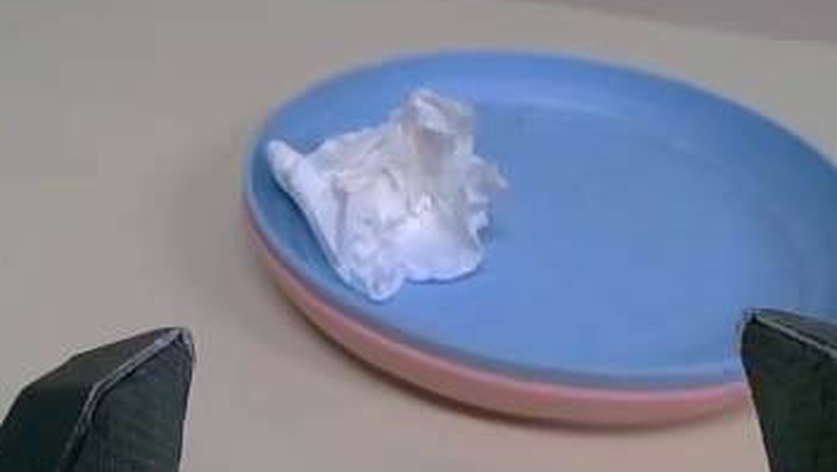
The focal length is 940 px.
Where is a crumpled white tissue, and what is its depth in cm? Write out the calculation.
Location: (394, 195)
Opposite edges: (314, 228), (492, 164)
Size in the image = sqrt((492 - 314)**2 + (228 - 164)**2) = 189 px
Real size ~ 6.3 cm
Distance = focal length * real size / size in the image = 940 * 6.3 / 189 = 31.3 cm
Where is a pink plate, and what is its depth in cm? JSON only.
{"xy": [572, 394], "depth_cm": 22.5}
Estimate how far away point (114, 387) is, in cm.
7.9
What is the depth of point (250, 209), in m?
0.279
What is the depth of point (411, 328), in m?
0.232
